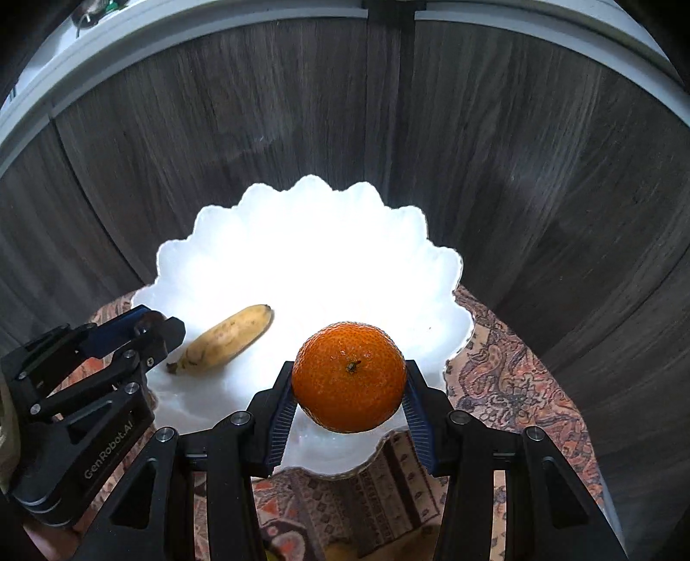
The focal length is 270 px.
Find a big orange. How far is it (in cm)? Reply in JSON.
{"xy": [348, 370], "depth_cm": 9.2}
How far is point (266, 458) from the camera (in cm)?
6.5
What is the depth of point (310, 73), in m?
0.234
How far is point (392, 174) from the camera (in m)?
0.400
